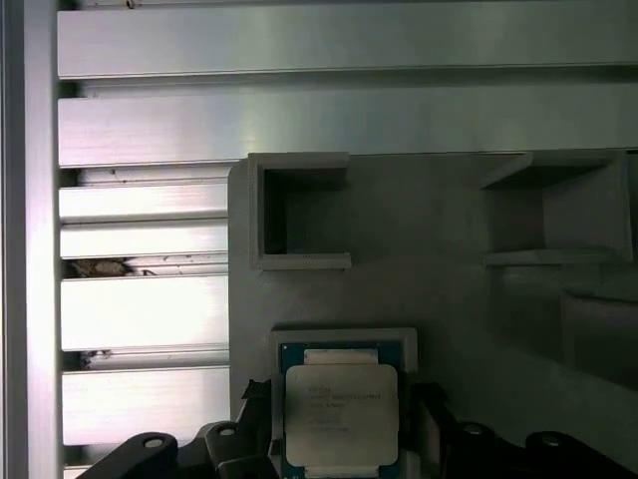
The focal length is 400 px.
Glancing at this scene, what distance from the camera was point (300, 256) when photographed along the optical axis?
128mm

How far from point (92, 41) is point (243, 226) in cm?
10.8

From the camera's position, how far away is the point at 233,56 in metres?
0.175

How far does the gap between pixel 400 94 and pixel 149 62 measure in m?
0.113

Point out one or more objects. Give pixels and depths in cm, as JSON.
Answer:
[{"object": "cpu", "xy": [341, 413], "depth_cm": 14.8}, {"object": "open-sided box-shaped holder", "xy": [300, 214], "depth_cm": 16.7}, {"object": "ribbed aluminium table", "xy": [141, 310], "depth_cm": 17.0}]

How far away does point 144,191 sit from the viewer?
0.172 meters

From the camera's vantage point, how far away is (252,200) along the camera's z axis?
0.129 m

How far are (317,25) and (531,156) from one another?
0.109 metres

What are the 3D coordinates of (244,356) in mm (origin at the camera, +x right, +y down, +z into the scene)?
(-31, 47, 163)

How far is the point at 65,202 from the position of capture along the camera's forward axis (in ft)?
0.561

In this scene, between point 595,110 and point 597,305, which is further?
point 595,110

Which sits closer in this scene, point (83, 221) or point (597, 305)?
point (597, 305)

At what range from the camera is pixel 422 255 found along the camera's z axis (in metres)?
0.167

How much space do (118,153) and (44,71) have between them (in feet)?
0.165

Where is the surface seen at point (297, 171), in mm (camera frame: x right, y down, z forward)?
(-7, -25, 134)

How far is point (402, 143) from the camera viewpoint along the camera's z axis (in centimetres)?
17.4

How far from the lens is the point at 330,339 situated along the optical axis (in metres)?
0.153
